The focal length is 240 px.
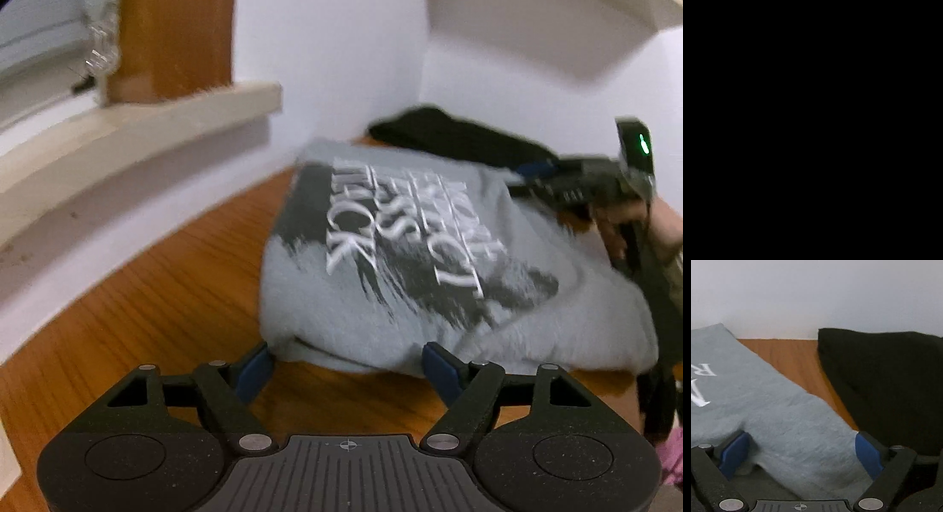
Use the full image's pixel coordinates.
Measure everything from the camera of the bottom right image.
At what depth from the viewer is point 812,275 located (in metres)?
0.329

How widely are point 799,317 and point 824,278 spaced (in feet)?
0.246

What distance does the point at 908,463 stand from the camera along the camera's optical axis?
8.2cm

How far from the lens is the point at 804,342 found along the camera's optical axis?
367 mm

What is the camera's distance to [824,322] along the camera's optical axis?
37.5cm

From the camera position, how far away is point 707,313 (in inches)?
12.58

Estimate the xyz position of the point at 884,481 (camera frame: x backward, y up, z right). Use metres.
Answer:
(-0.071, -0.031, 0.023)

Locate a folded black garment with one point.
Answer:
[923, 389]

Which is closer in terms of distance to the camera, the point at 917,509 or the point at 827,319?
the point at 917,509

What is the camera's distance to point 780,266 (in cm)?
31.0

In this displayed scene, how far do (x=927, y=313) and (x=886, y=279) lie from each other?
4.38 inches

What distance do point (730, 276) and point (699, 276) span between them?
0.047 meters

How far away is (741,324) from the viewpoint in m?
0.345

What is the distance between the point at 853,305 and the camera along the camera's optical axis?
1.213ft

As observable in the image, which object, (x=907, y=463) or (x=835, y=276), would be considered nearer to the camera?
(x=907, y=463)

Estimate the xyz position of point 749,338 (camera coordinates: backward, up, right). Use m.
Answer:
(-0.363, 0.076, -0.108)

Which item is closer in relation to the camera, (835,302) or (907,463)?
(907,463)

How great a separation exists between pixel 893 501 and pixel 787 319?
0.335 m
